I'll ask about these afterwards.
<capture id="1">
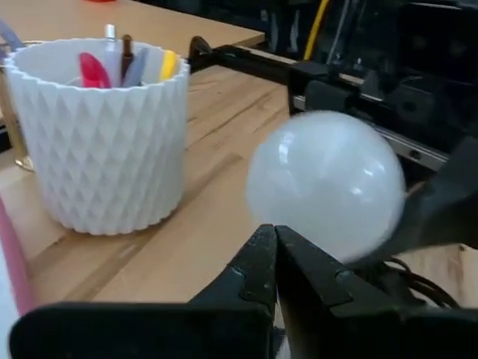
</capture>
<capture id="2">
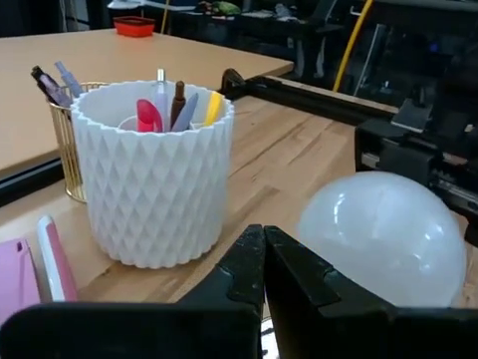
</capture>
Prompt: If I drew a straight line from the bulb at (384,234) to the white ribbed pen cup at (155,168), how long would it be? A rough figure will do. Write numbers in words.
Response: fourteen centimetres

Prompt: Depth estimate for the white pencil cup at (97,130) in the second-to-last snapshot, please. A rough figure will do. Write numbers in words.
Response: twenty centimetres

